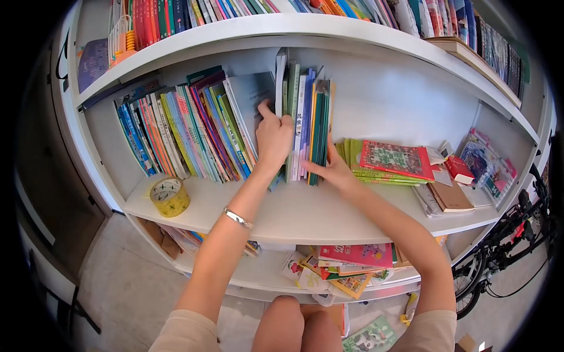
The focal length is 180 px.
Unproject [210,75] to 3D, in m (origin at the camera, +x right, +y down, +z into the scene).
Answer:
(-0.179, -0.231, 0.335)

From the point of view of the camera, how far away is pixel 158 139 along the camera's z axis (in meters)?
0.359

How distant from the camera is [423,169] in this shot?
37.2 cm

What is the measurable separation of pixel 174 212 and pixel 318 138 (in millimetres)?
335

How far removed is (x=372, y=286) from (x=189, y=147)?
68.6 centimetres

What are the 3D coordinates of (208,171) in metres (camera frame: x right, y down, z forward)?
(-0.191, -0.015, 0.400)

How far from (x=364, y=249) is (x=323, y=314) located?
474 mm

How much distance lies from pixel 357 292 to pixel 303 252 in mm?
234

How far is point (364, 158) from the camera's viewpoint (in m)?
0.437

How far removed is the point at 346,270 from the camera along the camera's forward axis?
1.409 feet

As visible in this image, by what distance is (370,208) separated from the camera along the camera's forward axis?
1.021ft

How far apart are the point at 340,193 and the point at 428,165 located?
28.1cm

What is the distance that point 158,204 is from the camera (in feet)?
0.998

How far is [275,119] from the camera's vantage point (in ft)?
0.987

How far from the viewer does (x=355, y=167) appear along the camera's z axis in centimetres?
41.4

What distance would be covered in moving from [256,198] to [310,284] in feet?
1.285

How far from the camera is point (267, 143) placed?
0.945 feet

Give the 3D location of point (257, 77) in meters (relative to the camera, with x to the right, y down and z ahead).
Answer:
(-0.072, -0.229, 0.362)
